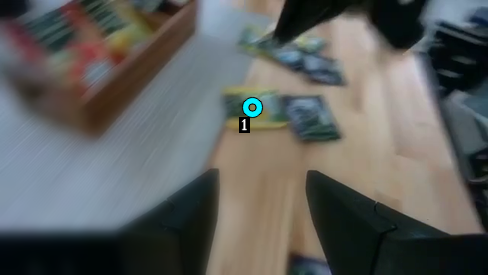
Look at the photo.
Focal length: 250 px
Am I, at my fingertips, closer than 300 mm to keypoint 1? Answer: yes
